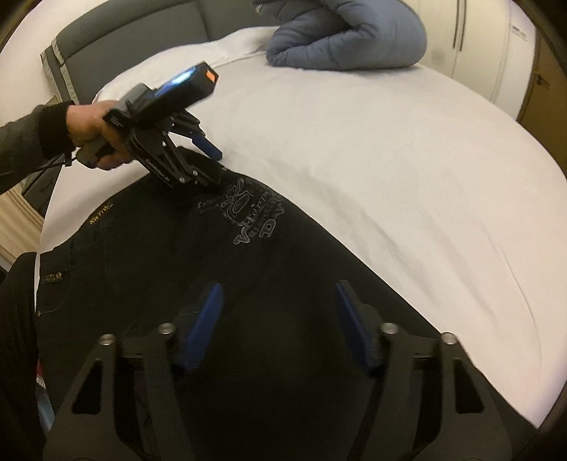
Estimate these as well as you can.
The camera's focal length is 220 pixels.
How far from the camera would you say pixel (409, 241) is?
I'd estimate 214 millimeters.

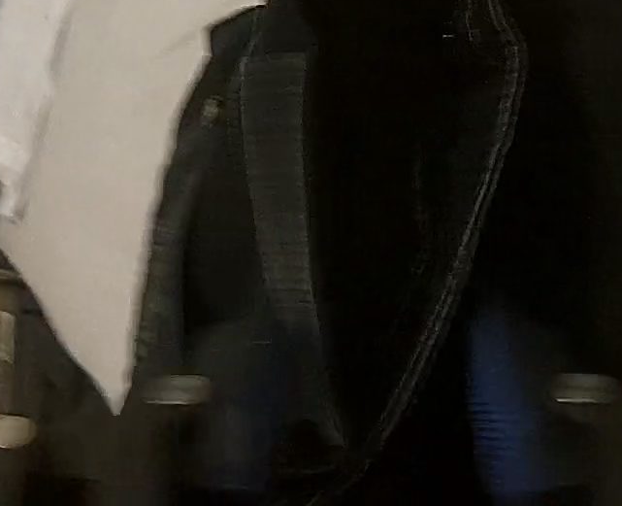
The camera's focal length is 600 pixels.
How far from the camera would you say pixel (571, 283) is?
I'd estimate 125 millimeters.

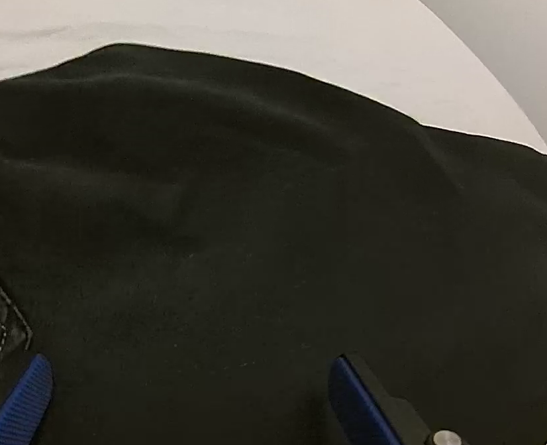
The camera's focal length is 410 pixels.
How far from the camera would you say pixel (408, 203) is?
I'd estimate 205 millimeters.

